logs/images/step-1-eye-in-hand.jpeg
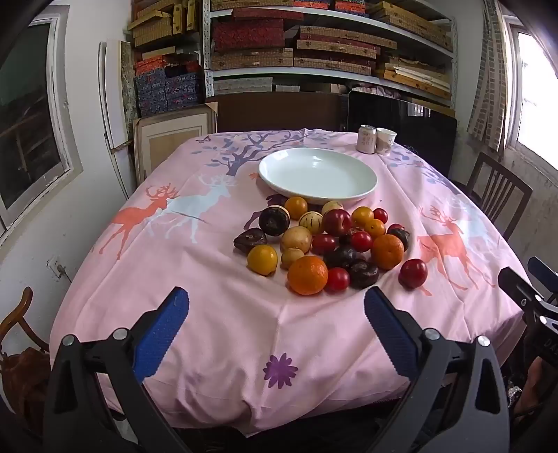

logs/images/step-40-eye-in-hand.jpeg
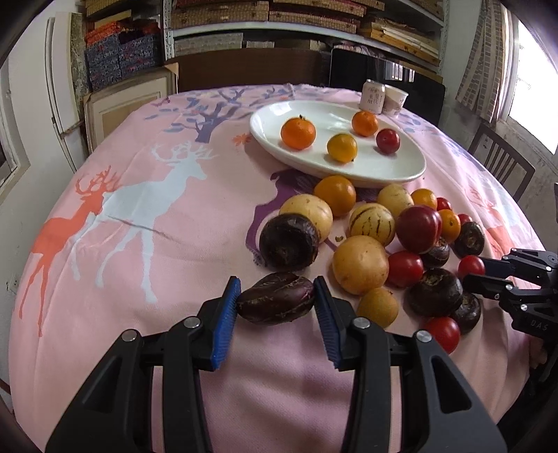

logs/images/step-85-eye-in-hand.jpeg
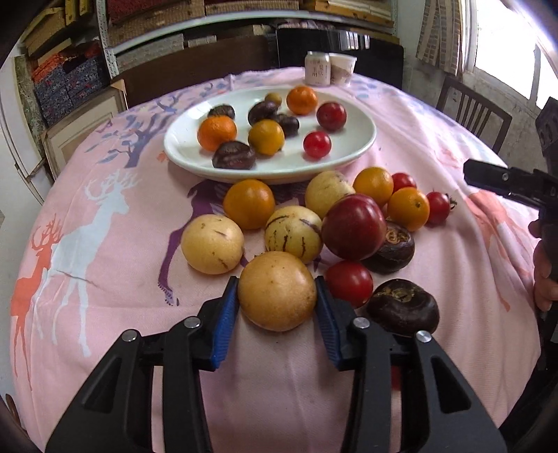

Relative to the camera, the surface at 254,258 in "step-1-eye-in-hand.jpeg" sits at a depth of 0.254 m.
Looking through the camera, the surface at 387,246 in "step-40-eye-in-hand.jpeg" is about 0.174 m away.
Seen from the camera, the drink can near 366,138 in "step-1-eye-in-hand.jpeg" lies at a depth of 0.612 m.
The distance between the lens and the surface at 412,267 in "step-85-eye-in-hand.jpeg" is 0.136 m.
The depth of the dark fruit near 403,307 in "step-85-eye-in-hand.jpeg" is 0.094 m.
